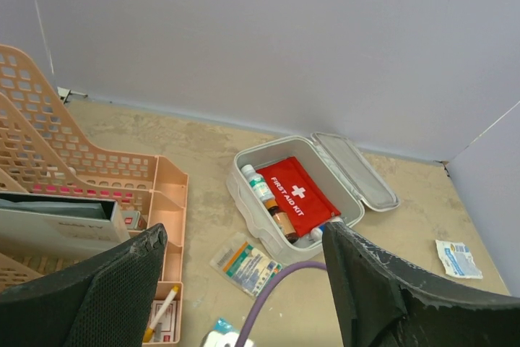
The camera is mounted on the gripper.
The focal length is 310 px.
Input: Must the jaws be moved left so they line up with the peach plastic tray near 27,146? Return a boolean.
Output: true
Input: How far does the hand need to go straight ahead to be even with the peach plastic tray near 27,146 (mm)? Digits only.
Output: 246
